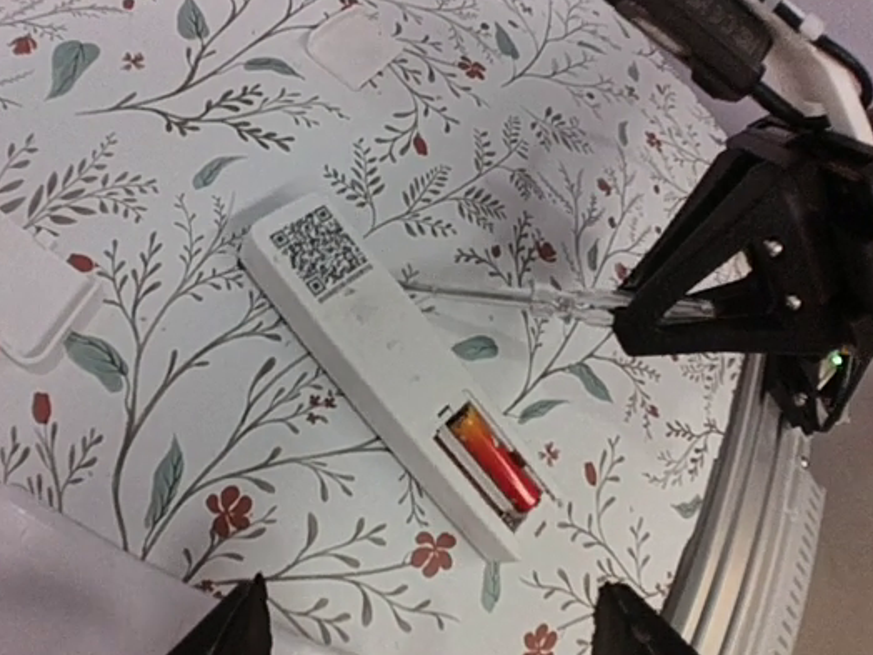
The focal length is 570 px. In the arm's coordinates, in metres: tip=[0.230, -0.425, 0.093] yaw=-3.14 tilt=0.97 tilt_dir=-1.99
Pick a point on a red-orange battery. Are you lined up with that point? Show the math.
Red-orange battery: pixel (470, 427)
Going straight down, the gripper lands at: (290, 584)
Error right in the picture ≈ 0.056 m
Error up in the picture ≈ 0.055 m
Picture right, in the arm's axes = (cos(yaw), sin(yaw)) = (cos(-3.14), sin(-3.14)) = (-1.000, -0.002)
Picture up, in the arm's axes = (-sin(yaw), cos(yaw)) = (0.002, -1.000)
Move = error right × picture right + error up × picture up = 0.056 × (-1.000, -0.002) + 0.055 × (0.002, -1.000) = (-0.056, -0.055) m
Goal = tip + move = (0.230, -0.425) + (-0.056, -0.055) = (0.174, -0.480) m
Length of the move = √((-0.056)² + (-0.055)²) = 0.078 m
Lined up (within 0.02 m)? 0.078 ≥ 0.02, so no
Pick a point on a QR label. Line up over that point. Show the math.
QR label: pixel (322, 249)
Going straight down, the gripper lands at: (290, 584)
Error right in the picture ≈ -0.004 m
Error up in the picture ≈ 0.106 m
Picture right, in the arm's axes = (cos(yaw), sin(yaw)) = (cos(-3.14), sin(-3.14)) = (-1.000, -0.002)
Picture up, in the arm's axes = (-sin(yaw), cos(yaw)) = (0.002, -1.000)
Move = error right × picture right + error up × picture up = -0.004 × (-1.000, -0.002) + 0.106 × (0.002, -1.000) = (0.004, -0.106) m
Goal = tip + move = (0.230, -0.425) + (0.004, -0.106) = (0.234, -0.531) m
Length of the move = √(0.004² + (-0.106)²) = 0.106 m
Lined up to begin with (within 0.02 m)? 0.106 ≥ 0.02, so no
